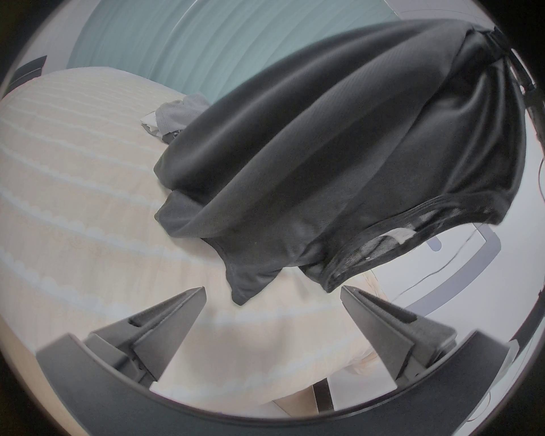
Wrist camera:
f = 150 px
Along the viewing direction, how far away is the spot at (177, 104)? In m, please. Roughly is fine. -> 0.27 m
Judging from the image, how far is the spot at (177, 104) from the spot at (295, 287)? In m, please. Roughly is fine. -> 0.49 m
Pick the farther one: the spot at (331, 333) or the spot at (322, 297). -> The spot at (322, 297)
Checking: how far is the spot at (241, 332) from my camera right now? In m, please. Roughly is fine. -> 0.14 m
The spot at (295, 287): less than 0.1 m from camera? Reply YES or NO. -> NO
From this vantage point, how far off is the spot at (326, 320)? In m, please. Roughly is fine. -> 0.22 m
